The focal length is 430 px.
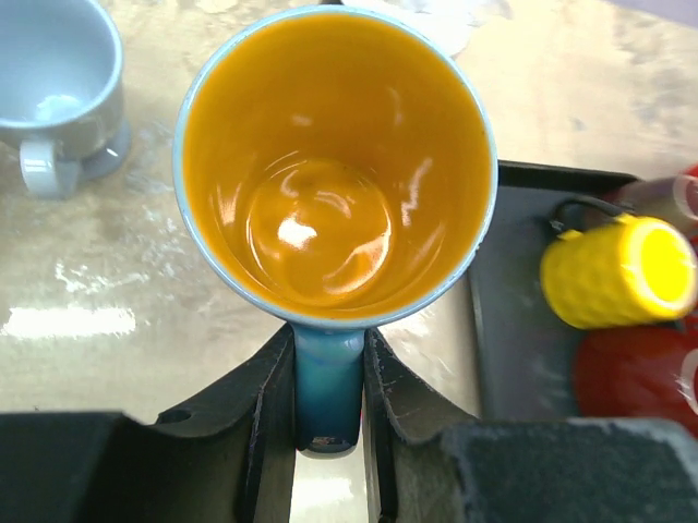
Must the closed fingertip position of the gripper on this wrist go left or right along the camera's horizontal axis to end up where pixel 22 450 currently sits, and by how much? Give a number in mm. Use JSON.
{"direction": "left", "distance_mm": 17}

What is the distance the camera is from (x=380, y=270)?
0.498 feet

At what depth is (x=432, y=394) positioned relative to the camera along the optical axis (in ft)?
0.287

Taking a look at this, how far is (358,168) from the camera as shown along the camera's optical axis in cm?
15.6

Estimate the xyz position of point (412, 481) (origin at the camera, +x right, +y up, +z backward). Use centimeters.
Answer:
(0.7, -2.7, -5.2)

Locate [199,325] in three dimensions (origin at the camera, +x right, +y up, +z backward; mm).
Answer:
(-107, -41, -289)

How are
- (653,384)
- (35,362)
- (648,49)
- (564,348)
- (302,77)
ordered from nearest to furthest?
1. (302,77)
2. (35,362)
3. (653,384)
4. (564,348)
5. (648,49)

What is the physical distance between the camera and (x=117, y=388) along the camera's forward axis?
0.265 metres

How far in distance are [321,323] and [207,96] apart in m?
0.064

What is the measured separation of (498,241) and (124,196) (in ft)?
1.004

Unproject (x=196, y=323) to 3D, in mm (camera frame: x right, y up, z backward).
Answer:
(-108, -40, -289)

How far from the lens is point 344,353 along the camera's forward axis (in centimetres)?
11.6

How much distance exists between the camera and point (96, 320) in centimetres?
26.9

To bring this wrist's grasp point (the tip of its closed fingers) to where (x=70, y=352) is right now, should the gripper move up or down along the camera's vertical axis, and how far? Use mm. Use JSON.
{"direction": "down", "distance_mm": 30}

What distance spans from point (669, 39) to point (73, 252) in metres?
0.708

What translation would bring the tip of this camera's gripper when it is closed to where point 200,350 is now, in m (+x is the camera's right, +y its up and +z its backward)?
(-0.097, -0.033, -0.138)

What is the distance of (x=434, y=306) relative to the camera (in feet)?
1.155

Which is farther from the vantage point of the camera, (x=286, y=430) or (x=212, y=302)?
(x=212, y=302)

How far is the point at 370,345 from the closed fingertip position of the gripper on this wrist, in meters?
0.030

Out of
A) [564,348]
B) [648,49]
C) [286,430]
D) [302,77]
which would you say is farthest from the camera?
[648,49]

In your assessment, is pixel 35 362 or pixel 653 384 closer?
pixel 35 362

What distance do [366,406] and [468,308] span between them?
0.271 meters

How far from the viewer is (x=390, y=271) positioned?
0.485ft

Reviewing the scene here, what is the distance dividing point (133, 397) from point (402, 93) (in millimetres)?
250

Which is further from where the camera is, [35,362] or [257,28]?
[35,362]

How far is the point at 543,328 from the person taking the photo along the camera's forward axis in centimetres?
38.4

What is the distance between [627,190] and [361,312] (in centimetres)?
39.1
